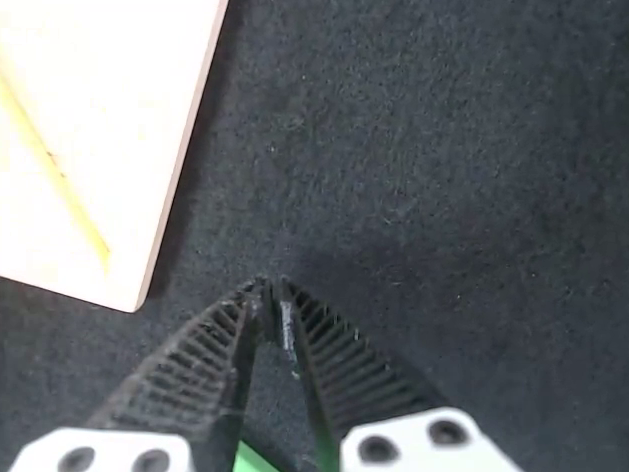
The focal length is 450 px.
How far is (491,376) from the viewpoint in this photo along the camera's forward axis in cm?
14.4

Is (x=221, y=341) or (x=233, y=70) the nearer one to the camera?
(x=221, y=341)

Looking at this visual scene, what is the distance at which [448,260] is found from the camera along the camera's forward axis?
0.14m

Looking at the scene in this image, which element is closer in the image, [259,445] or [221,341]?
[221,341]

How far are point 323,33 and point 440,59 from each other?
0.03 metres

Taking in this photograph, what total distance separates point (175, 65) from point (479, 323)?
0.12 meters

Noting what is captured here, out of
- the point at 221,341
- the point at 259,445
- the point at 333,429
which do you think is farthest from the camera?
the point at 259,445

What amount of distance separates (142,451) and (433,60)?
0.381ft

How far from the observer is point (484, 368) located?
143 millimetres

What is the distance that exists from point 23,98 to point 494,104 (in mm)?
132

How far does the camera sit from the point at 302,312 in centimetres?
11.4

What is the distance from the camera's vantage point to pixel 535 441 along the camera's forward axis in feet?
0.49

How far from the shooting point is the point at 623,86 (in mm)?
129

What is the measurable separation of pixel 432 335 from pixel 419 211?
0.04 metres

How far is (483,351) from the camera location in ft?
0.47

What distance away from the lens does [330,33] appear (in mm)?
124

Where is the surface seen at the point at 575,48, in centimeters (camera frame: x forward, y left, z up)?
(12.7, -7.3, 5.2)

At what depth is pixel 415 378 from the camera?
9.2 cm

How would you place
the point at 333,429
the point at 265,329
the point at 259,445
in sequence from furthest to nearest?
1. the point at 259,445
2. the point at 265,329
3. the point at 333,429

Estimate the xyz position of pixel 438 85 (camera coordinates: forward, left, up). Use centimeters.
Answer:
(12.8, -3.5, 4.2)

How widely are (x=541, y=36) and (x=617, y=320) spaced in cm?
8.8

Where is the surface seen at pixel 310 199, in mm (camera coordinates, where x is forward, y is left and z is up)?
(133, 1, 11)

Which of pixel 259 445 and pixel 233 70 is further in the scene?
pixel 259 445
